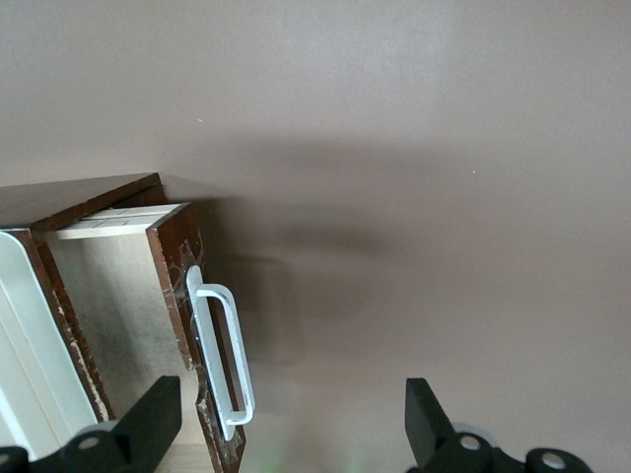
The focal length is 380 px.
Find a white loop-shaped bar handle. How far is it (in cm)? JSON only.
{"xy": [231, 418], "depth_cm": 42.6}
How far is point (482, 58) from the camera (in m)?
0.401
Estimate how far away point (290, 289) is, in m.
0.536
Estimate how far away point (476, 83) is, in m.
0.411
